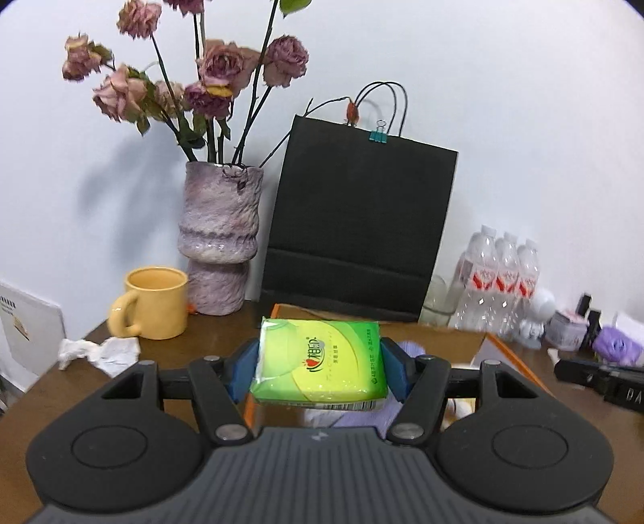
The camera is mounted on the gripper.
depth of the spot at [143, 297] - 34.1 cm.
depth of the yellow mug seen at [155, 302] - 34.9 cm.
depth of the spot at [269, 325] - 13.7 cm.
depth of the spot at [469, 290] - 52.5 cm.
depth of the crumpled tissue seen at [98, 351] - 27.8 cm.
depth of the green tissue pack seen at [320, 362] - 12.8 cm.
